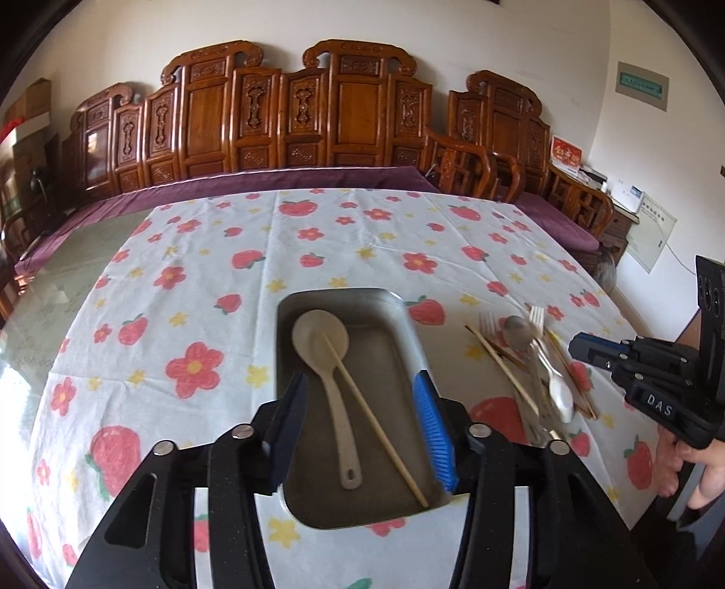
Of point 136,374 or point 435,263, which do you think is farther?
point 435,263

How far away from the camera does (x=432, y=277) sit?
1.300 ft

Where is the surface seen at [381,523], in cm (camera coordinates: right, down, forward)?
(1.5, 16.5, 16.7)

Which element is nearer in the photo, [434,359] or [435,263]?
[434,359]

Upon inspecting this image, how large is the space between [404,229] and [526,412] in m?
0.371

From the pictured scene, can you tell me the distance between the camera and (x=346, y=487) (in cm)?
18.3

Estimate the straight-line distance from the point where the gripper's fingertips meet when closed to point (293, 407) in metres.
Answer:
0.040

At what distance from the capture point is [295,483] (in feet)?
0.608

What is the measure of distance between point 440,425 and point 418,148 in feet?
4.425

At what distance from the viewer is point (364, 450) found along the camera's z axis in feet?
0.699

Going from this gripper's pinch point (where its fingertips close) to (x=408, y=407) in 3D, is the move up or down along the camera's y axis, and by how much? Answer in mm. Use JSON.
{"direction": "down", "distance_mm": 57}

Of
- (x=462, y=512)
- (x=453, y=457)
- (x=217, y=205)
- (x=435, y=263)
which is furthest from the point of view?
(x=217, y=205)

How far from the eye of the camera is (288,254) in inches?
15.97

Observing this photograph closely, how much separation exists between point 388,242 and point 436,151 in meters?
0.883

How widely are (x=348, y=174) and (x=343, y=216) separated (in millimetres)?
635

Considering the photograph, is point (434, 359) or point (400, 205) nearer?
point (434, 359)

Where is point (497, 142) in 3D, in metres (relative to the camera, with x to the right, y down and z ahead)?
(0.723, -0.882, 1.166)

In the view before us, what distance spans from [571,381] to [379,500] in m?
0.279

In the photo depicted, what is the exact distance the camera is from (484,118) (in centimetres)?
109.1

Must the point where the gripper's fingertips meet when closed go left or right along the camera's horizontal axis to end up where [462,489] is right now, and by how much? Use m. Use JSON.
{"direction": "right", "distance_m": 0.027}

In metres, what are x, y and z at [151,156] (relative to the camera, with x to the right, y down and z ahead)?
(-1.016, -0.732, 0.901)

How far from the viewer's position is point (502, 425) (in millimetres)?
235

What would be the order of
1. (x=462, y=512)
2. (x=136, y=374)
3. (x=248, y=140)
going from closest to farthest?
1. (x=462, y=512)
2. (x=136, y=374)
3. (x=248, y=140)

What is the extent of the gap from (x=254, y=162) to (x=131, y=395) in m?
1.162

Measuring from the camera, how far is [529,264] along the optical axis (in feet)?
1.543

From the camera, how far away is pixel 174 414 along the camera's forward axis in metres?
0.208

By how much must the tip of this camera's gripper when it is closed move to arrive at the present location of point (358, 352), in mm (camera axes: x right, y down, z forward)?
(-4, 10, 155)
